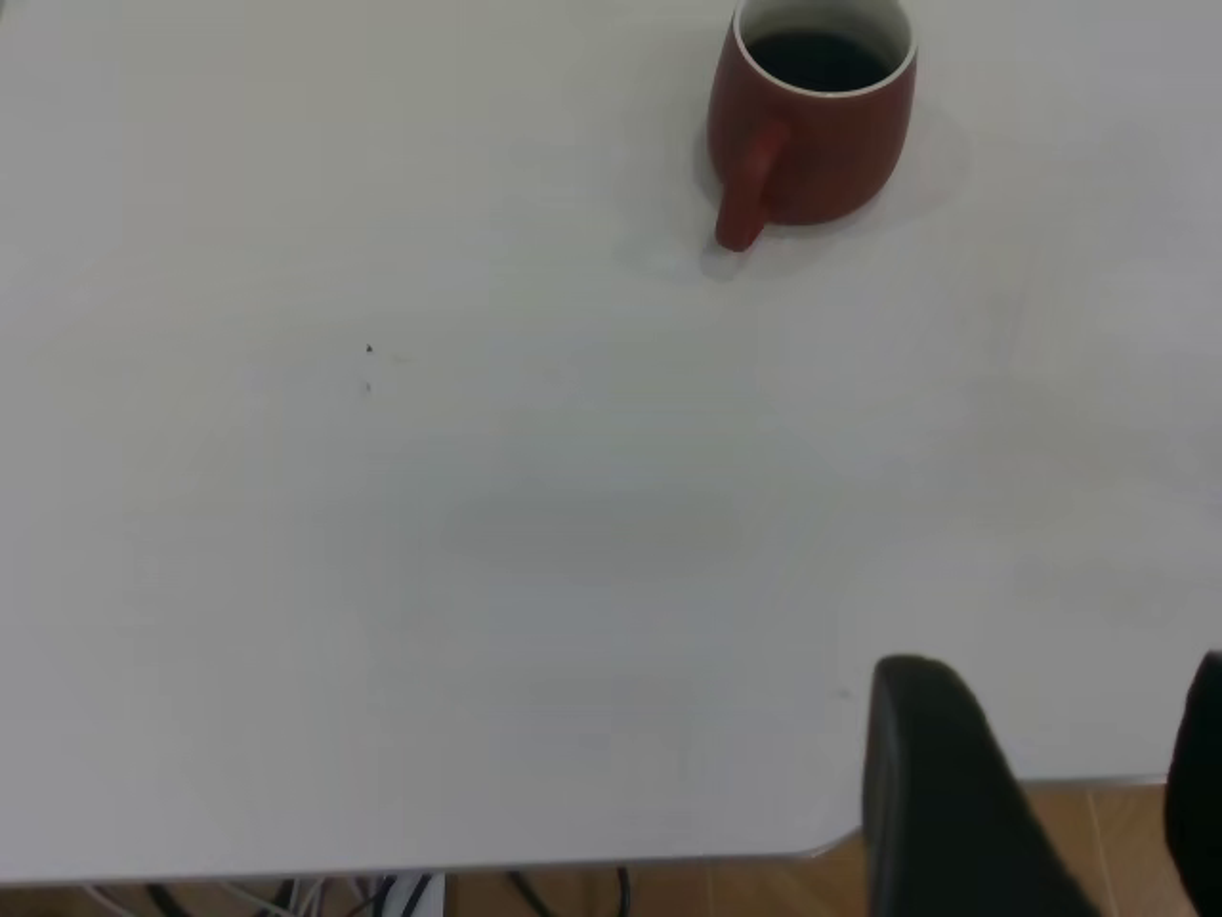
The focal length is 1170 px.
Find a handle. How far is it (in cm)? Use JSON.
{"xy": [739, 220], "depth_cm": 52.8}
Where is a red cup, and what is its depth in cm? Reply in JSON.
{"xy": [799, 157], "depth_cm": 52.3}
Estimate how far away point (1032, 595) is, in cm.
49.0
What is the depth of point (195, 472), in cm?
51.6
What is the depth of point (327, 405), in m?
0.532
